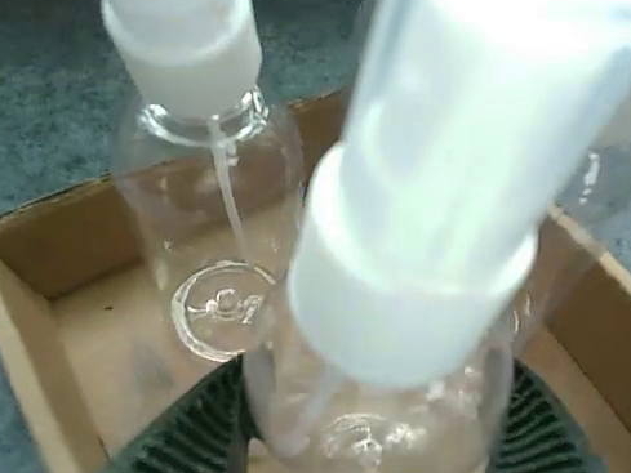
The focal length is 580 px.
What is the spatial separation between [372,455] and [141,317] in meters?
0.12

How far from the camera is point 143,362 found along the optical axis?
185mm

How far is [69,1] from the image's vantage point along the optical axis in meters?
0.28

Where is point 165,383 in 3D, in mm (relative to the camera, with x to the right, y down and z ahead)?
(-46, 45, 182)

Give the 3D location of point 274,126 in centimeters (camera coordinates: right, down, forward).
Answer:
(-0.8, -2.2, 11.9)

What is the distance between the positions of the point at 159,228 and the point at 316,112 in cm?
8.9

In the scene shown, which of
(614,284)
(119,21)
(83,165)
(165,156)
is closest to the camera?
(119,21)

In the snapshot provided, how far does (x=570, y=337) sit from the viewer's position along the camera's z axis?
0.19m

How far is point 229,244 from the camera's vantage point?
13.5cm

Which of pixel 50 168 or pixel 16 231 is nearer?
pixel 16 231

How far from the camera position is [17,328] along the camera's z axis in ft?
0.49

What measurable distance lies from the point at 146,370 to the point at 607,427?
14.7 centimetres

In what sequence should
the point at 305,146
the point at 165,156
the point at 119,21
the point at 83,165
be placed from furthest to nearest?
the point at 83,165, the point at 305,146, the point at 165,156, the point at 119,21

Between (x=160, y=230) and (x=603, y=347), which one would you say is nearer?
(x=160, y=230)

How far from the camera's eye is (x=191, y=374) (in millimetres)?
184

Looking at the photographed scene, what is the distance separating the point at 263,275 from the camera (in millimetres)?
151

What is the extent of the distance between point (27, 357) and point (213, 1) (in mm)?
102

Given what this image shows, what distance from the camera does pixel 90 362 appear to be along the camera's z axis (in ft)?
0.61

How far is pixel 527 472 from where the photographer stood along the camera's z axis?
88mm

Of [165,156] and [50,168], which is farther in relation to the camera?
[50,168]

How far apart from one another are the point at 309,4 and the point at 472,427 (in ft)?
0.81

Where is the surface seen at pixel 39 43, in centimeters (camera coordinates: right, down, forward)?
(-12.0, -8.4, 26.5)

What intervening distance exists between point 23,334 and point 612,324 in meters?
0.17
